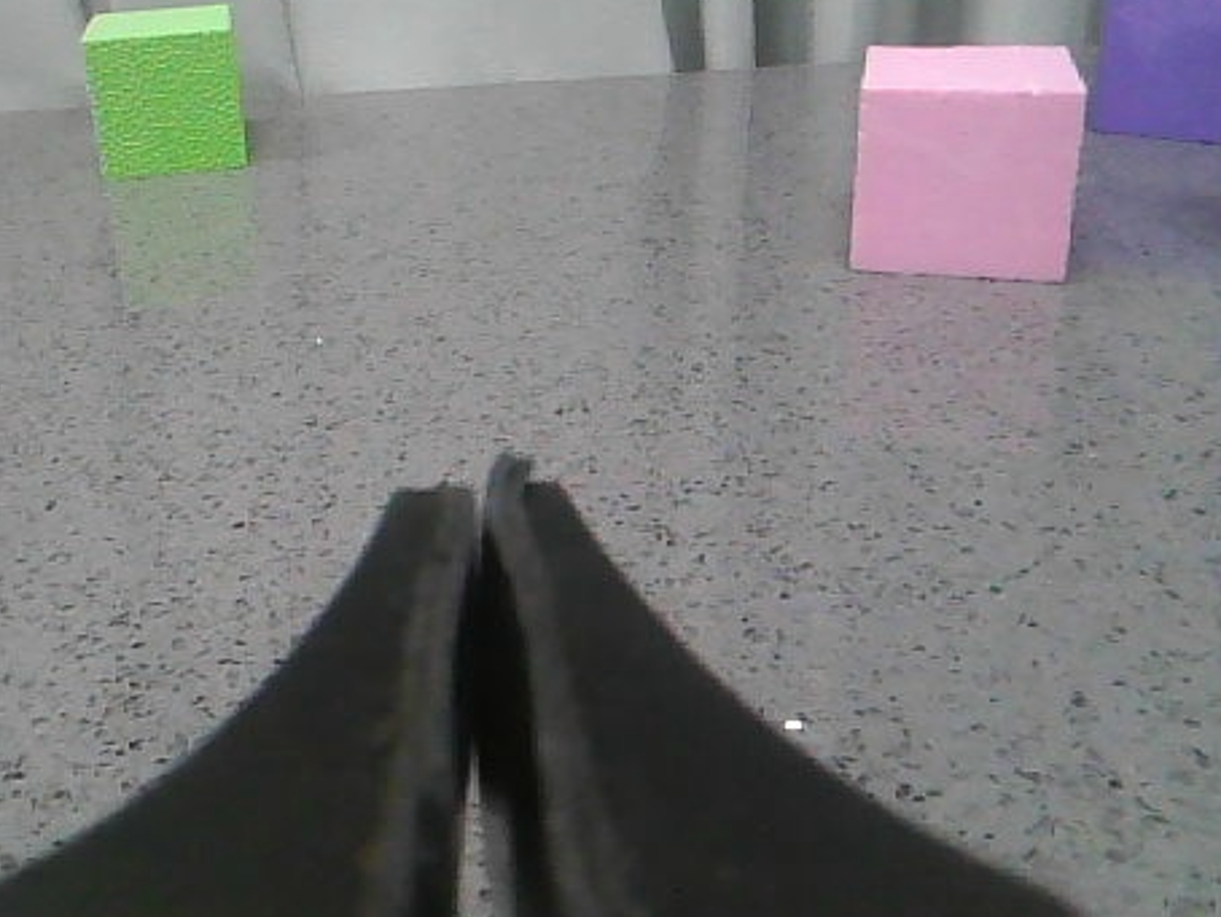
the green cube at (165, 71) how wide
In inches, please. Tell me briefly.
Around 2 in across.
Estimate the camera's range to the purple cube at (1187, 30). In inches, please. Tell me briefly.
Looks like 20 in.
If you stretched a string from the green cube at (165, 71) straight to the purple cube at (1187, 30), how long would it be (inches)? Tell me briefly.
I'd say 16 in.
